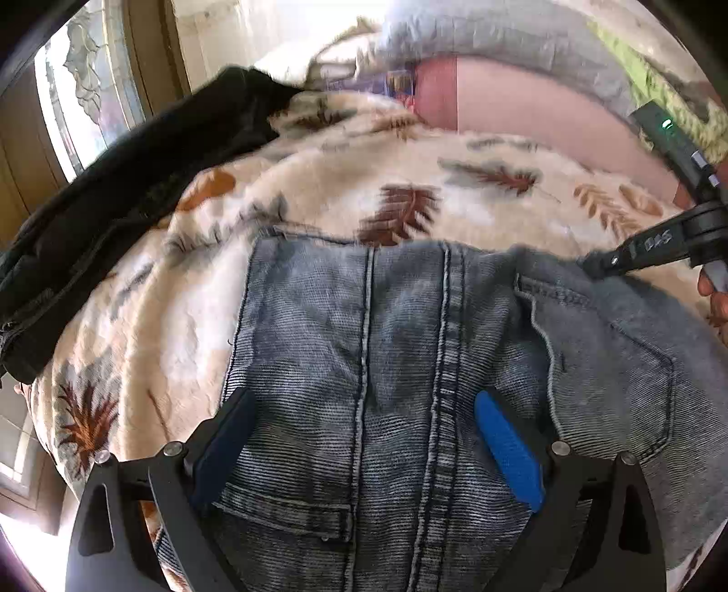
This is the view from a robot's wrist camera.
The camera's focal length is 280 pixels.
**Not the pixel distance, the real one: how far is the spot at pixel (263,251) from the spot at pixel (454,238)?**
5.6 in

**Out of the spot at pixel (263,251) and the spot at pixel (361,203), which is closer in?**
The spot at pixel (263,251)

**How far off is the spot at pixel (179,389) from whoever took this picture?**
5.1 in

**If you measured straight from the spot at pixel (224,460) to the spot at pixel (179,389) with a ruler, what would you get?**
3.3 in

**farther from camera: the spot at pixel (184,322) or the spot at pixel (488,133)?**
The spot at pixel (488,133)

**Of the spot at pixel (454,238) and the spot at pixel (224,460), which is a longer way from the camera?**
The spot at pixel (454,238)

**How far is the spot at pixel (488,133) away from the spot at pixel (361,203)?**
16.2 in

